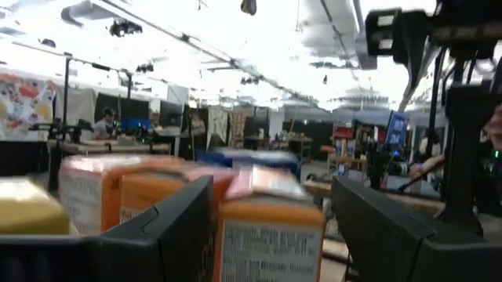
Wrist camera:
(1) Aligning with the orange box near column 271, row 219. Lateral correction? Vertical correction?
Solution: left 0.3 centimeters, down 0.4 centimeters
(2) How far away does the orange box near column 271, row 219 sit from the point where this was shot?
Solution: approx. 9.6 centimeters
